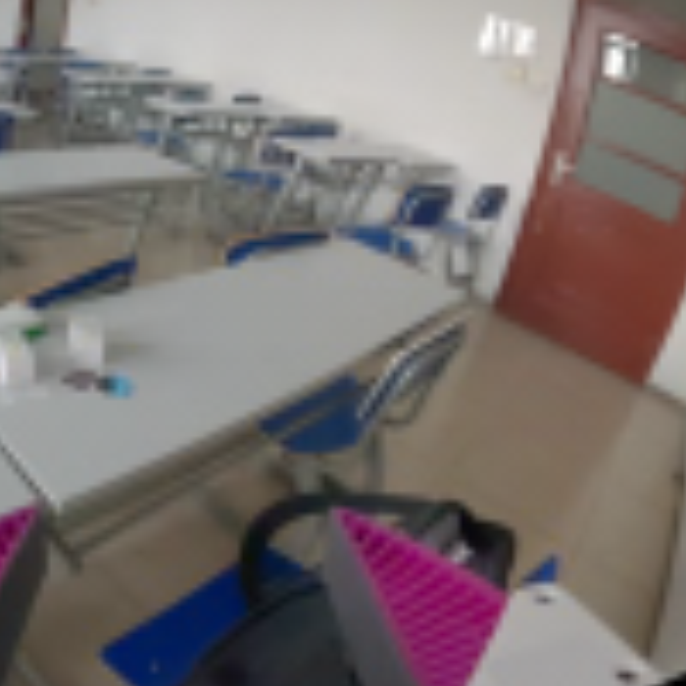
- Report the depth value at point 346,559.
- 13.7cm
- What distance separates point 497,113 from the camera?
- 381.5cm
- What distance separates point 401,579 from the camera?
- 12.4cm
- At what distance from the camera does point 181,394 appear?
- 87.1cm
